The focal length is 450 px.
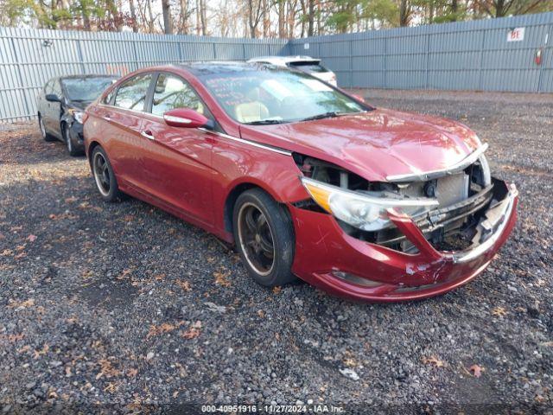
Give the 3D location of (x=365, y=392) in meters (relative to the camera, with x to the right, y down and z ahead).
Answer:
(0.47, 0.98, 2.37)

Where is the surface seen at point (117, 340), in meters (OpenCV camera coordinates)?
(-1.03, 0.86, 2.89)

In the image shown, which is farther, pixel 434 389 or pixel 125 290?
pixel 125 290

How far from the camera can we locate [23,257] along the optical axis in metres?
4.18

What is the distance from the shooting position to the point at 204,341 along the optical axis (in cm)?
285

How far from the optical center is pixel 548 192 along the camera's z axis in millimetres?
5289

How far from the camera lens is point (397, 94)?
17969 mm

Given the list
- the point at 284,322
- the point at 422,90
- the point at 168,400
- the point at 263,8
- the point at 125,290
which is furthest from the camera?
the point at 263,8

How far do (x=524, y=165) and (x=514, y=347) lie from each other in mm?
4685

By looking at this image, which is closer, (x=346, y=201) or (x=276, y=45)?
(x=346, y=201)

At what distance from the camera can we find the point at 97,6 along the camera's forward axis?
75.8 feet

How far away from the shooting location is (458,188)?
316 centimetres

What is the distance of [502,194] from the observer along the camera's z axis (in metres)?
3.48

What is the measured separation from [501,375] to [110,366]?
2219 mm

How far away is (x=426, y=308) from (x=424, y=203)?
2.63 feet

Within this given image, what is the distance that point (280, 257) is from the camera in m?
3.09

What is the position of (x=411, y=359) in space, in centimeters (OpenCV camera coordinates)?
(79, 88, 261)

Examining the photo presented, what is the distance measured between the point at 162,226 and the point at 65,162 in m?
4.42

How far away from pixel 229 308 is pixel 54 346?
1139mm

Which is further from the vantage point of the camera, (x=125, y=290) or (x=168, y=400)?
(x=125, y=290)

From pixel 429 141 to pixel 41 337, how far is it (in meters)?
2.92

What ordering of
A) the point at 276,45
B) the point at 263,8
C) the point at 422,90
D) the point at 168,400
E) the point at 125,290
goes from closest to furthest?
the point at 168,400 < the point at 125,290 < the point at 422,90 < the point at 276,45 < the point at 263,8

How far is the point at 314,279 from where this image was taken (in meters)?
2.97
